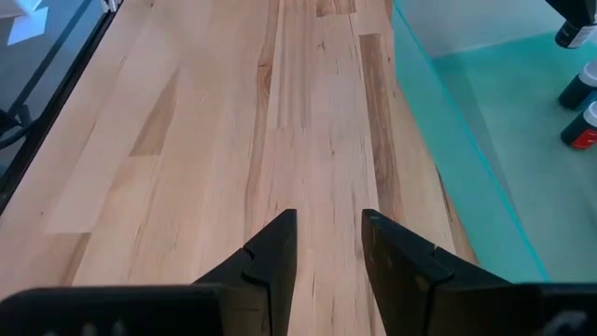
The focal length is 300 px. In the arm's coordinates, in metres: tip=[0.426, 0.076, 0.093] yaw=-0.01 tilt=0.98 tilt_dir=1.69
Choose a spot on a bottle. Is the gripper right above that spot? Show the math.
Bottle: pixel (579, 93)
Going straight down, the gripper lands at: (349, 286)
Error right in the image ≈ 0.176 m
Error up in the image ≈ 0.120 m
Image right, in the arm's axes = (cos(yaw), sin(yaw)) = (cos(-0.01), sin(-0.01)) = (1.000, -0.010)
Image up, in the arm's axes = (-sin(yaw), cos(yaw)) = (0.010, 1.000)
Move = error right × image right + error up × image up = 0.176 × (1.000, -0.010) + 0.120 × (0.010, 1.000) = (0.177, 0.118) m
Target = tip + move = (0.426, 0.076) + (0.177, 0.118) = (0.603, 0.194) m
Length of the move = √(0.177² + 0.118²) = 0.213 m
Lined up (within 0.02 m)? 0.213 ≥ 0.02, so no
